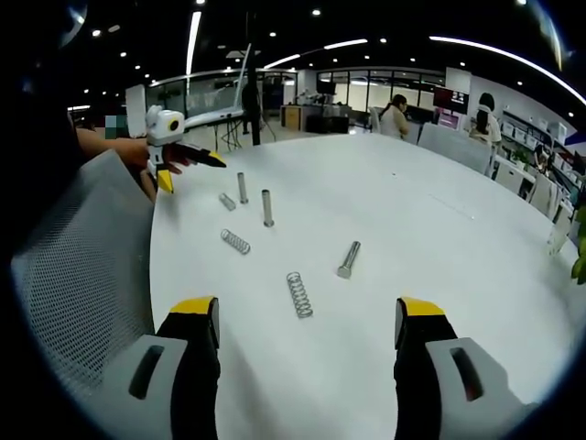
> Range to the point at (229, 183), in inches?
The camera is 17.5 inches from the point at (229, 183).
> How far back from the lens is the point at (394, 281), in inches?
Estimated at 8.2 inches.
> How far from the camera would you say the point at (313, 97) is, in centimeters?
The camera is 456.1 centimeters from the point at (313, 97).
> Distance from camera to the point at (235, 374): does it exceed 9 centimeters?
yes
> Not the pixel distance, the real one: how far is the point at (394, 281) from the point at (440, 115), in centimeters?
Estimated: 371.6 centimeters.
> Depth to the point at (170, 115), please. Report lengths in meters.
About 0.266 meters.
